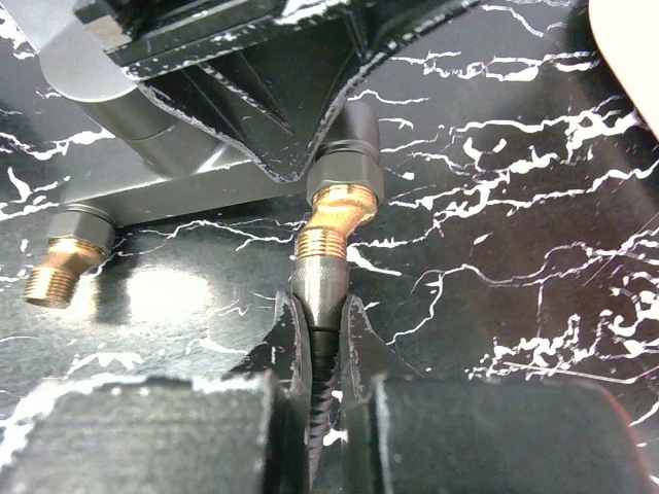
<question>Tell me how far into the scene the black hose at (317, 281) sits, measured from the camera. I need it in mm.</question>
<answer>138mm.</answer>
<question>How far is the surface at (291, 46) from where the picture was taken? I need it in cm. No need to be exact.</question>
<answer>11cm.</answer>
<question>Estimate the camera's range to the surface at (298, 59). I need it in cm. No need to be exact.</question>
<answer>11cm.</answer>
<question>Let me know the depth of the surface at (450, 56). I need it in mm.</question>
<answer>285mm.</answer>
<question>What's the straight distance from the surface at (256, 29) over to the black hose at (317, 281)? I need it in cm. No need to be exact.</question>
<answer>8cm.</answer>
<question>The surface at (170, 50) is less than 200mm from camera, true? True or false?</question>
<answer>True.</answer>
